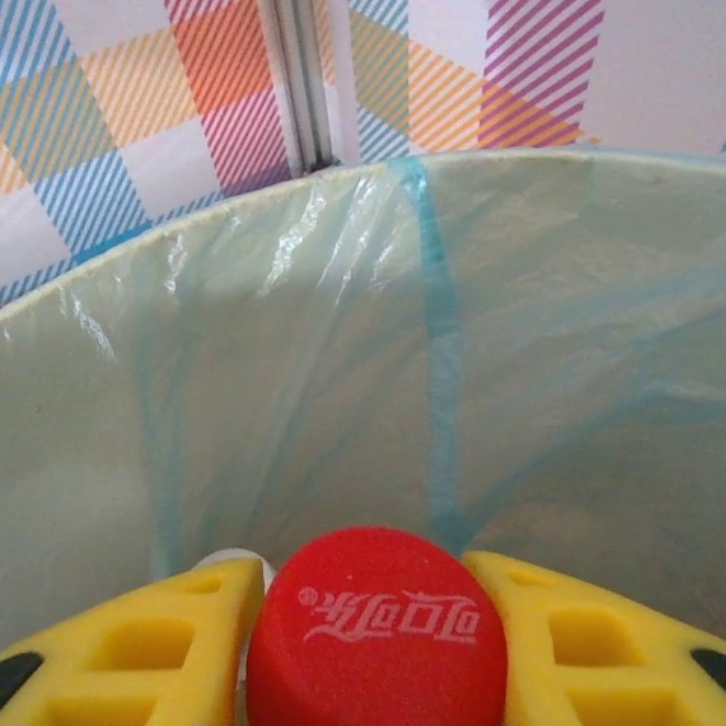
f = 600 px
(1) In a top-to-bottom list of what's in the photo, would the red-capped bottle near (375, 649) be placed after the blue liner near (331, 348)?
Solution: Yes
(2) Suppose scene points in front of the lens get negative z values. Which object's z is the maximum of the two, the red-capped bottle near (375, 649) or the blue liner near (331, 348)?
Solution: The red-capped bottle
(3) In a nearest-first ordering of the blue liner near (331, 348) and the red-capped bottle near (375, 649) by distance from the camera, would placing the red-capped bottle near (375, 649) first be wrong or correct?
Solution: Correct
